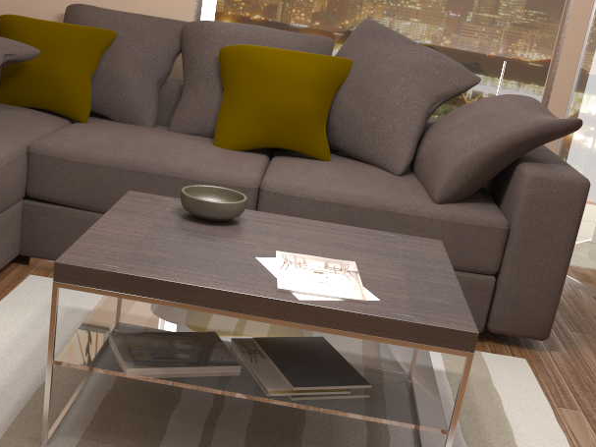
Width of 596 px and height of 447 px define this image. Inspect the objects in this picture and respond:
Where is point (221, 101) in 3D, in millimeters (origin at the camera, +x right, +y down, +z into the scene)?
(-374, -590, 4244)

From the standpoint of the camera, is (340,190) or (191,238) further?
(340,190)

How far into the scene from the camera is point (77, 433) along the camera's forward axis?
2474mm

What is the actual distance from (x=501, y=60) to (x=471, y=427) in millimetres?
2545

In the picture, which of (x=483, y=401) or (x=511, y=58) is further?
(x=511, y=58)

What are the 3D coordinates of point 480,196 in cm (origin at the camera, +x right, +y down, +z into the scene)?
(79, -11, 390)

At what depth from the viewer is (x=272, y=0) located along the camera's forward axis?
4858 millimetres

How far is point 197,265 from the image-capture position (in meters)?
2.39

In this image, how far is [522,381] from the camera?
3402 millimetres

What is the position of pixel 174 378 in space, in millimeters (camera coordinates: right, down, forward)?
(-337, 424, 2344)

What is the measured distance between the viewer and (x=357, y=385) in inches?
96.6

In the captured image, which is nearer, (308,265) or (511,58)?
(308,265)

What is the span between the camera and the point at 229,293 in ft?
7.35

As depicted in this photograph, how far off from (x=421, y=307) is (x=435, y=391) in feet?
1.09

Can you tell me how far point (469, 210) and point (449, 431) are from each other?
1.48 m

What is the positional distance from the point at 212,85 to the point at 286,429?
2.07m

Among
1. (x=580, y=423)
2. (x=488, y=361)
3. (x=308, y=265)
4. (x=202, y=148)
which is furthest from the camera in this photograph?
(x=202, y=148)

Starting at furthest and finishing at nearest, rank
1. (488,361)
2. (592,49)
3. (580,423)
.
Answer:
(592,49) > (488,361) > (580,423)

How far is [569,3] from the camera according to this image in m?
4.80

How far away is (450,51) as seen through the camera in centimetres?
489

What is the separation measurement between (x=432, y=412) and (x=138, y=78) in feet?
8.52

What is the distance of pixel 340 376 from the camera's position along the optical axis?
8.17 ft

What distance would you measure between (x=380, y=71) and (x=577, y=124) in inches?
37.9
